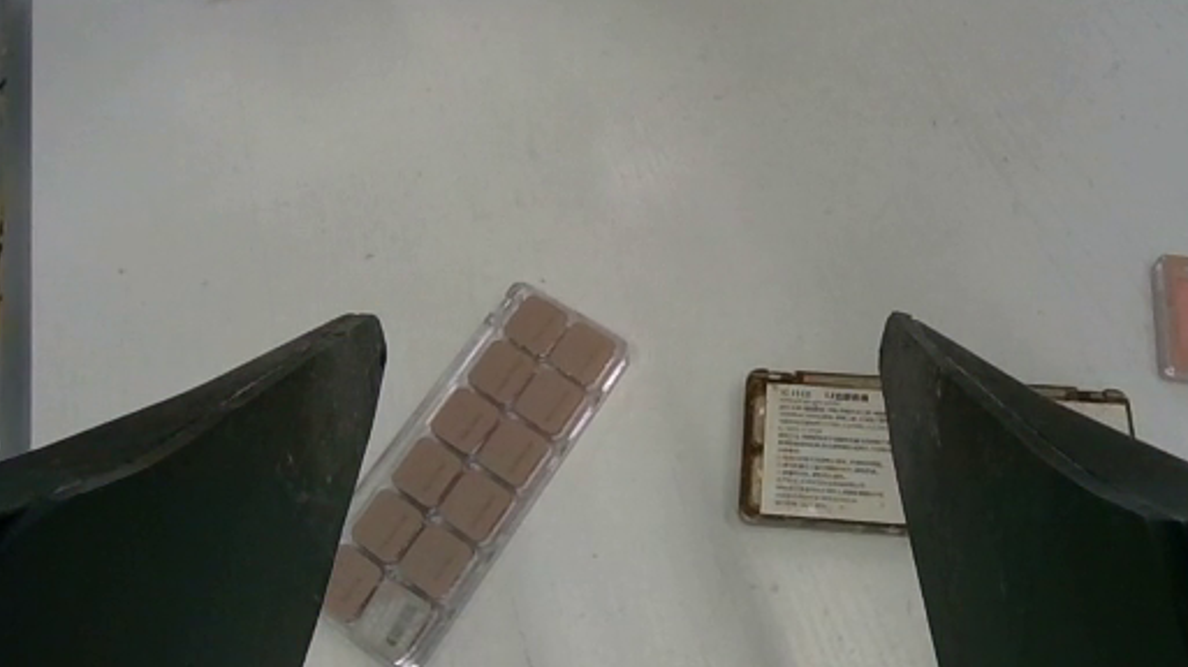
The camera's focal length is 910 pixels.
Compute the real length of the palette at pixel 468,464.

12.9 cm.

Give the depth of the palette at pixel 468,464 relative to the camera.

31.0 cm.

